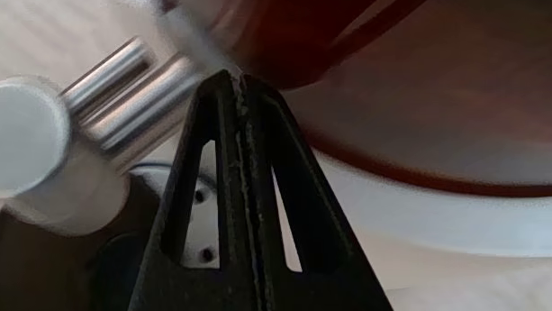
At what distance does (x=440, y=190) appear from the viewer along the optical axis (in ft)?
0.461

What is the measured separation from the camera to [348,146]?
0.142 meters

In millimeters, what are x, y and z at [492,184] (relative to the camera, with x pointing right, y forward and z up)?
(47, 140, -6)

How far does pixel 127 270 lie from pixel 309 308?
259 millimetres

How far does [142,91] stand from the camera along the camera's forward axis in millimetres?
138

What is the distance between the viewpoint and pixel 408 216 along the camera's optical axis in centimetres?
14.0

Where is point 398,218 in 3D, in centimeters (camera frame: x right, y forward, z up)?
(2.7, 14.0, -1.4)

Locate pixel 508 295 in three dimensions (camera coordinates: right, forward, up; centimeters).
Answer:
(13.1, 36.7, -8.0)

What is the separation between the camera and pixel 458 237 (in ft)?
0.458

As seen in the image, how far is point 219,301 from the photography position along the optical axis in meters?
0.075

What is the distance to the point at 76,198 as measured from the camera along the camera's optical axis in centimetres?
12.3

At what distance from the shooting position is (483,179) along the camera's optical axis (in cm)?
14.0

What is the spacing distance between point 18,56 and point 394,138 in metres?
0.341

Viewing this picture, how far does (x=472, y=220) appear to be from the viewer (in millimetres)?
140
